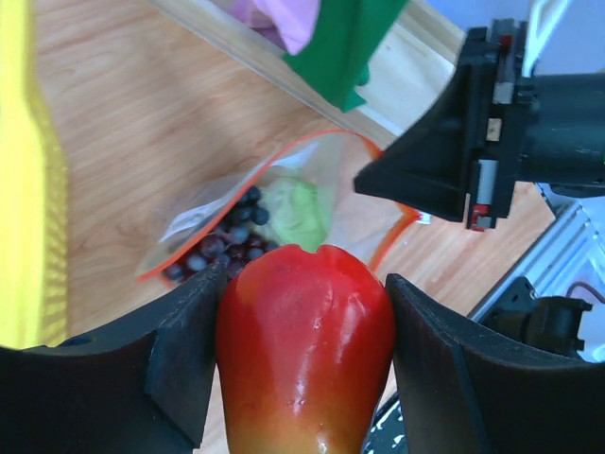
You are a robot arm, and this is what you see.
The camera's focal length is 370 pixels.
Q: Verify: the spot at <472, 239> has smaller depth from the camera than the spot at <330, 413>.
A: no
Q: What distance is the spot at <300, 404> from the camera at (centimeters)?
A: roughly 9.5 cm
Q: Which is at less depth: the spot at <408, 290> or the spot at <332, 52>?
A: the spot at <408, 290>
Q: What distance is the red fruit at <304, 351> from the camera at (centimeters)?
A: roughly 9.9 cm
Q: What's the straight distance from the spot at <472, 239> over to the spot at <318, 102> (centimeters)?
A: roughly 31.8 cm
Q: Estimate the camera's range to the spot at <318, 102>. In centimeters, please.
A: roughly 50.3 cm
Q: In this image, is the spot at <262, 289> over 16 cm away from the camera?
A: no
